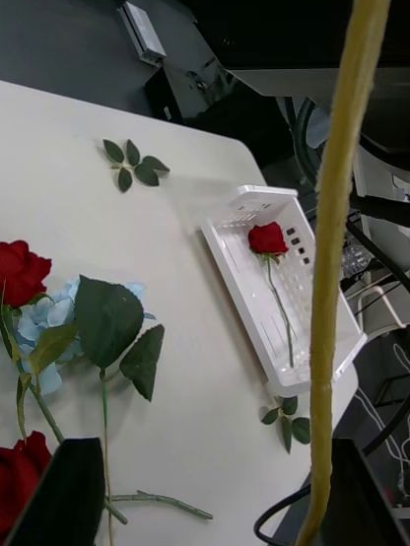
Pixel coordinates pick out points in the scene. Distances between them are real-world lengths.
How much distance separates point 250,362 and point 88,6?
7.864ft

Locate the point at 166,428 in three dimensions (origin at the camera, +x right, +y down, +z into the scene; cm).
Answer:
(-4.9, 19.5, 49.3)

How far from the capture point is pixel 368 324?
1.808 m

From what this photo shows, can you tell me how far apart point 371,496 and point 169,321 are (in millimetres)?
491

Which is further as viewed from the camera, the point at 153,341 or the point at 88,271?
the point at 88,271

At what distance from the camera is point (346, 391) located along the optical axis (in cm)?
91.8

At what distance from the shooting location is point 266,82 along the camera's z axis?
97 millimetres

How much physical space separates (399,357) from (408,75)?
409.1cm

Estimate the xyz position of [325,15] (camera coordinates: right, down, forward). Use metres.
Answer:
(0.024, -0.052, 0.074)

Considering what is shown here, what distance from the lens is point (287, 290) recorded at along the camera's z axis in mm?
873

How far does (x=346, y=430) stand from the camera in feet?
7.829

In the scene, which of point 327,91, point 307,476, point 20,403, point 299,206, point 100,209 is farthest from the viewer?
point 299,206

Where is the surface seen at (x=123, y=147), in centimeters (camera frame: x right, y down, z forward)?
(-13.9, -21.6, 65.5)

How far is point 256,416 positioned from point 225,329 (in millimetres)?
148

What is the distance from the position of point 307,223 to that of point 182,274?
35.8 centimetres

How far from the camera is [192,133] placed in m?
0.867

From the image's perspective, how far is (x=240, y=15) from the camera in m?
0.085

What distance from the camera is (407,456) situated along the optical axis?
2844 millimetres

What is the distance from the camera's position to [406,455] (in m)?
2.843

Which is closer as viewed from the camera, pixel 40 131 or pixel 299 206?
pixel 40 131

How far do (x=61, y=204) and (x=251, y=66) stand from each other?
1.532 ft

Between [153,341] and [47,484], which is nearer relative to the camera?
[47,484]

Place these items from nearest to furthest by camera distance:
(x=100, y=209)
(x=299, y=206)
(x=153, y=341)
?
1. (x=153, y=341)
2. (x=100, y=209)
3. (x=299, y=206)
